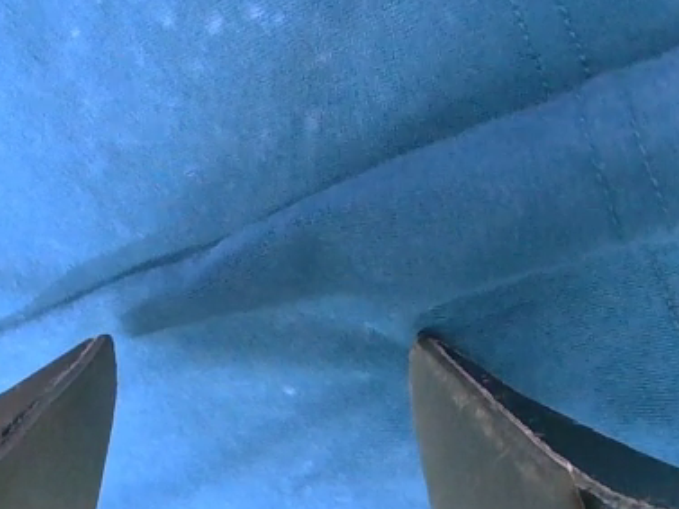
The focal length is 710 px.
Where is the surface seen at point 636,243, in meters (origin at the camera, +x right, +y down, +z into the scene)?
(0.053, -0.002, 0.133)

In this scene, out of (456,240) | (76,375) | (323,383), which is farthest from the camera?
(323,383)

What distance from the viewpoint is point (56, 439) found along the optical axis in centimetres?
10.2

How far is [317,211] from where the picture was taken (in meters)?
0.141

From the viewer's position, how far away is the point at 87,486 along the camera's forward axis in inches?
4.67

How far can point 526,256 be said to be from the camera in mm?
137

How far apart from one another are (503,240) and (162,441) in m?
0.102

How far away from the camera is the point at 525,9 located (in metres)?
0.118

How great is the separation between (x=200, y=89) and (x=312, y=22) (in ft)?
0.082

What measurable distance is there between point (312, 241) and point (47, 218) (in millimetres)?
62

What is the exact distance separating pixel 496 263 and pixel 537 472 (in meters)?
0.060

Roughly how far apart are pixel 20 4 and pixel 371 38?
6.9cm

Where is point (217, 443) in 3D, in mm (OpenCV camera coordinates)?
(-31, 48, 178)

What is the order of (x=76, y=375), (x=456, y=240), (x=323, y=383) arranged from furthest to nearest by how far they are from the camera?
(x=323, y=383)
(x=456, y=240)
(x=76, y=375)

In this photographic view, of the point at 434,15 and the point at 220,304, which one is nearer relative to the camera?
the point at 434,15

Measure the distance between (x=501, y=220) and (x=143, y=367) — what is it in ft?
0.297

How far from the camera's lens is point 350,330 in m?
0.156

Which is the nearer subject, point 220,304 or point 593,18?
point 593,18

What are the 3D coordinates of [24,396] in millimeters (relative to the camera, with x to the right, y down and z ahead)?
(-47, 21, 101)

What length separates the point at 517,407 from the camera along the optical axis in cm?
10.4

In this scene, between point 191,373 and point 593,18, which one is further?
point 191,373

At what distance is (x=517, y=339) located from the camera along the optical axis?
14.8 cm

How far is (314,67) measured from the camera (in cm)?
12.7
